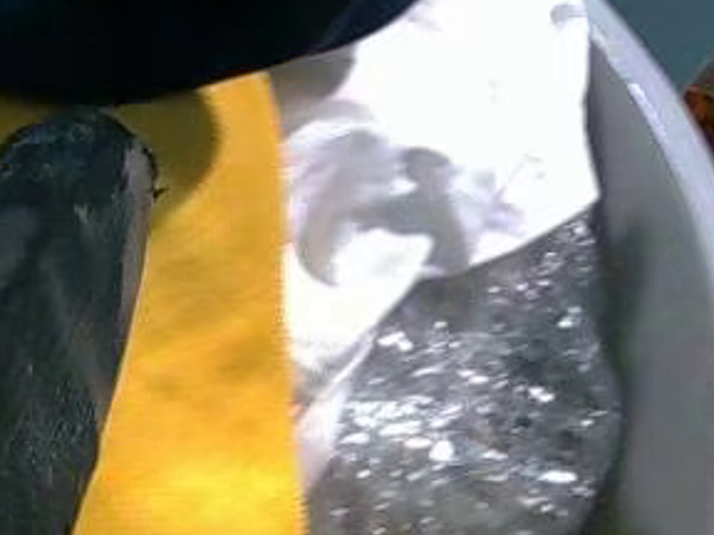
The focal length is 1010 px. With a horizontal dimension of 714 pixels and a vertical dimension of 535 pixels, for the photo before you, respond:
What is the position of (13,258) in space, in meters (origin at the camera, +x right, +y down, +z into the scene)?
(-0.024, -0.001, 0.071)

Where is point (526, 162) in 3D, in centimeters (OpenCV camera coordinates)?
(3.5, -2.2, 20.3)

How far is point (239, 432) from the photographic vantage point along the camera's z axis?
0.156 metres

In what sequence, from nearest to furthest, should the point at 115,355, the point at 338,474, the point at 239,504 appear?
the point at 115,355 < the point at 239,504 < the point at 338,474

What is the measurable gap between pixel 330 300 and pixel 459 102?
0.047m

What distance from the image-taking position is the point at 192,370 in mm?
152

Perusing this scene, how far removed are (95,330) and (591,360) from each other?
0.508 feet

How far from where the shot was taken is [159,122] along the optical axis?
14.9 centimetres

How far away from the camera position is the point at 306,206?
180mm

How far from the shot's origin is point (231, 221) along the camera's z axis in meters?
0.154

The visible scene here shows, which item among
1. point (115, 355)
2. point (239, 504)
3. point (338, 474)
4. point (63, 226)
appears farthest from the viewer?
point (338, 474)

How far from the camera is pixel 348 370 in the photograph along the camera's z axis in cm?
18.5

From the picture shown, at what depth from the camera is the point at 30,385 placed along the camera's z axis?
0.074 meters

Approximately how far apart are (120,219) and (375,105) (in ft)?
0.324

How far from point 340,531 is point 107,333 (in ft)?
0.386

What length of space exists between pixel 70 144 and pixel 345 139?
95 mm

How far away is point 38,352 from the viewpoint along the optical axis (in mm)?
75

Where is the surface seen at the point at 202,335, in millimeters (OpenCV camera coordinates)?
(-23, 10, 153)

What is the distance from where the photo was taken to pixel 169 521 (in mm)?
144

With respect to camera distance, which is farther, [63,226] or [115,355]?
[115,355]

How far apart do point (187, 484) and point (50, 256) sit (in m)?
0.080

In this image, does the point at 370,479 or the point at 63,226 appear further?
the point at 370,479

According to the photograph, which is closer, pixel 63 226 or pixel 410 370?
pixel 63 226
